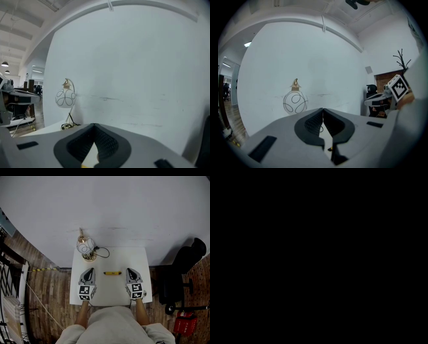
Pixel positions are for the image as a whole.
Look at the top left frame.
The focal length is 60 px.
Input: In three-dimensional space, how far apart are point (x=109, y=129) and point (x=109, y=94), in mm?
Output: 359 mm
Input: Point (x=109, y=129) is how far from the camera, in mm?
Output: 81 mm
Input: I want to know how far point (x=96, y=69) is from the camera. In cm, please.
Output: 48.8 cm
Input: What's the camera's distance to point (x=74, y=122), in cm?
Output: 48.9 cm
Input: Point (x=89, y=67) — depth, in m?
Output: 0.508 m
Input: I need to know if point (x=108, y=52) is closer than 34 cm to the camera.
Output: no
